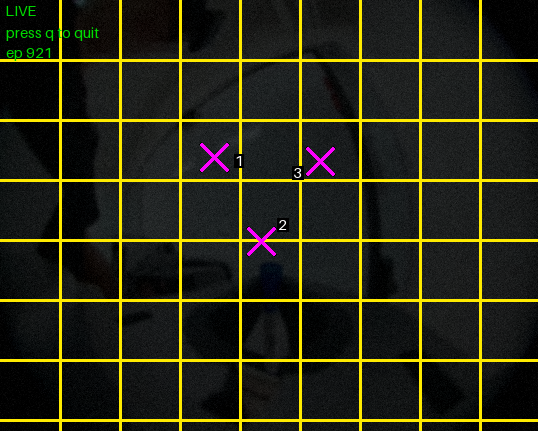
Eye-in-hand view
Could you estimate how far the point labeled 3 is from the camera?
21.1 centimeters

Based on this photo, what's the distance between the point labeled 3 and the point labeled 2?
19.4 centimeters

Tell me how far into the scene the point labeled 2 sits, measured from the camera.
26.0 centimeters

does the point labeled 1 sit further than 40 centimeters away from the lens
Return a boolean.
false

